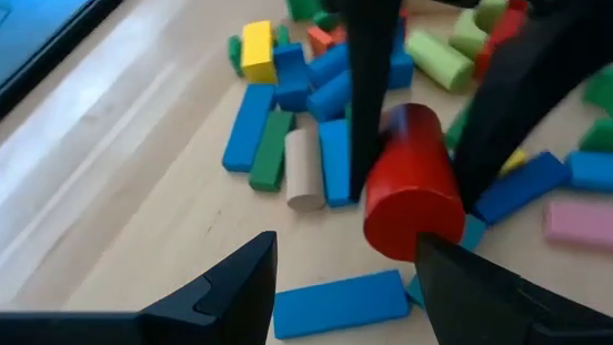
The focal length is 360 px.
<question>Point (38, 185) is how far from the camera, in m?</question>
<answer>about 0.355 m</answer>
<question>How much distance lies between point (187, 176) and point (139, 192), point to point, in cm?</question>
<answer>about 4.7 cm</answer>
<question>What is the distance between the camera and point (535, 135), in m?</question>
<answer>about 0.290 m</answer>
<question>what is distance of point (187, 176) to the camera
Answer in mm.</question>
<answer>about 329 mm</answer>
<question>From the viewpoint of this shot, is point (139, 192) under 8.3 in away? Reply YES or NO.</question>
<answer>NO</answer>
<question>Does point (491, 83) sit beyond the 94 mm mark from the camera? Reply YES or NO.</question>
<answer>YES</answer>
